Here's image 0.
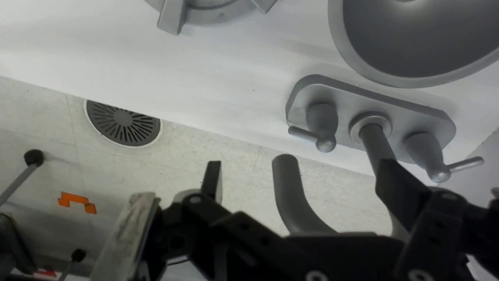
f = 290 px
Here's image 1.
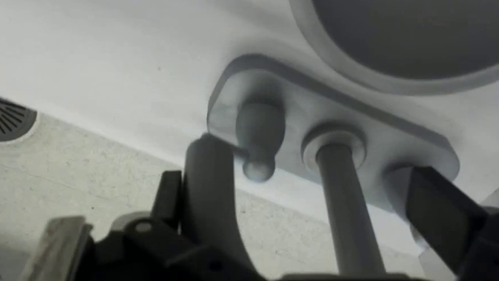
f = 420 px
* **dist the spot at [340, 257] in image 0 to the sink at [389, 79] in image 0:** 212 millimeters
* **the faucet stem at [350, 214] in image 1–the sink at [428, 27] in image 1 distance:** 114 millimeters
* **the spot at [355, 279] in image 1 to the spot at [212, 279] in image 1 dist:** 34 millimeters
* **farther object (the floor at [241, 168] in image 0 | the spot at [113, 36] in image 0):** the floor at [241, 168] in image 0
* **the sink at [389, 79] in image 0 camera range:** 253 millimeters
